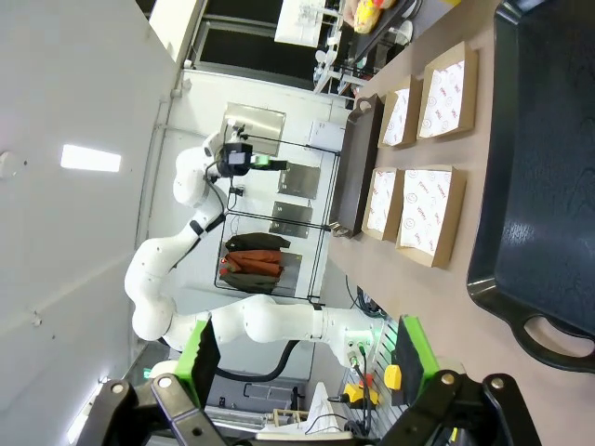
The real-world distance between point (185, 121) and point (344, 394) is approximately 12.8 feet.
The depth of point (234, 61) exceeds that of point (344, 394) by 9.8 feet.
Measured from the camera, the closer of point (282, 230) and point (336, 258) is point (336, 258).
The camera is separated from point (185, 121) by 12.9 feet.
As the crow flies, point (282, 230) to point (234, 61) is 7.5 feet.
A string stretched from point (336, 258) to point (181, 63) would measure 12.1 feet.
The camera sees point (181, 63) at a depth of 11.8 feet.
